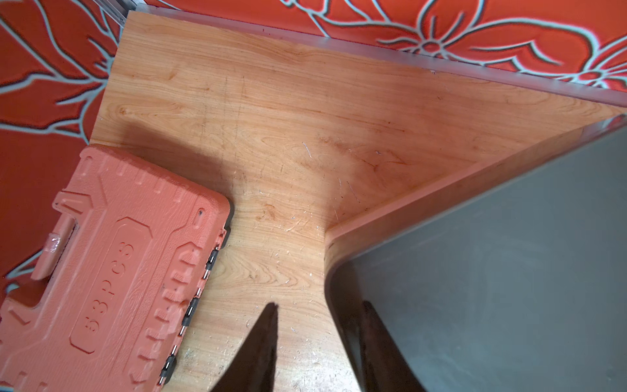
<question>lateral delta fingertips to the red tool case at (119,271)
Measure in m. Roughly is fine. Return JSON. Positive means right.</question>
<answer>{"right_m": -0.23}</answer>
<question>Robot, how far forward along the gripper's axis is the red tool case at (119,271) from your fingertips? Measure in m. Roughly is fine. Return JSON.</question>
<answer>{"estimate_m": 0.12}</answer>
